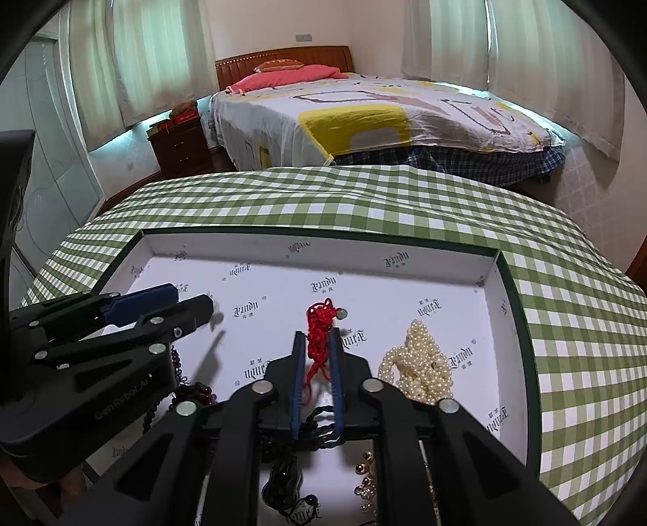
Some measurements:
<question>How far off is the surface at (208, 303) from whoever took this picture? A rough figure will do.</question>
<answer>I'd say 0.14m.</answer>
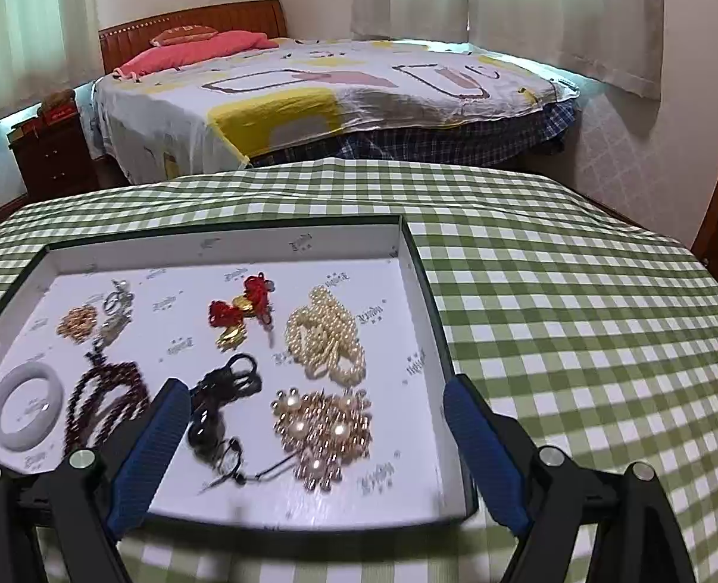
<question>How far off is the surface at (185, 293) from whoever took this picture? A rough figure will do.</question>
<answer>I'd say 0.25m.</answer>
